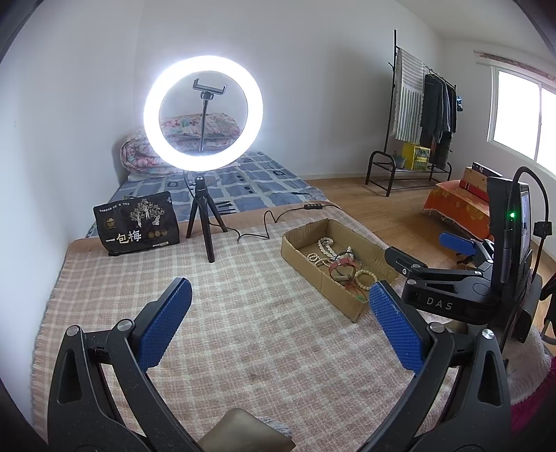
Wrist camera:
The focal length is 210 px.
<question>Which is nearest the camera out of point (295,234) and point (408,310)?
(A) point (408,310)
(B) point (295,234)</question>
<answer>(A)</answer>
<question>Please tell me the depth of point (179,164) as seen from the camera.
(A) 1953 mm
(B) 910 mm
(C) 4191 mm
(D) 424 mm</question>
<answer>(D)</answer>
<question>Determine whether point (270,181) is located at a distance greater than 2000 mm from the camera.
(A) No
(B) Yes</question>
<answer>(A)</answer>
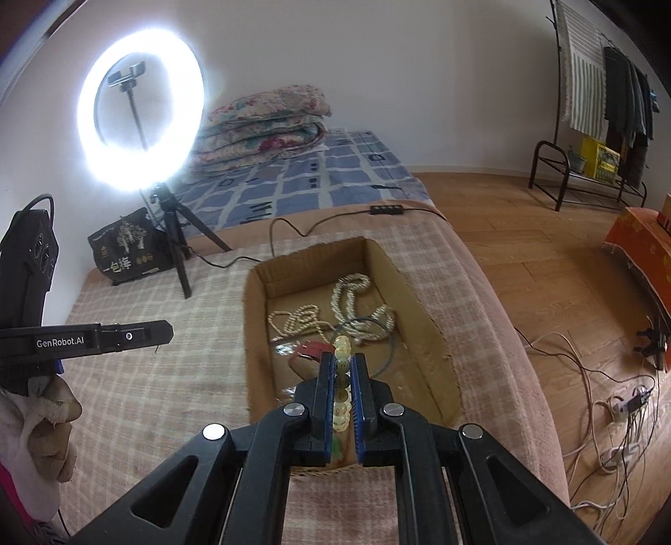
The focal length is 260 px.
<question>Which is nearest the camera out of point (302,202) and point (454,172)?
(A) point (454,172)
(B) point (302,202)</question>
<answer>(B)</answer>
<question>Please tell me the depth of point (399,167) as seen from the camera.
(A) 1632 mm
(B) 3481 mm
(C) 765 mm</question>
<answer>(C)</answer>
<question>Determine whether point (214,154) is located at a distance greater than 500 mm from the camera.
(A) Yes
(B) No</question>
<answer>(A)</answer>
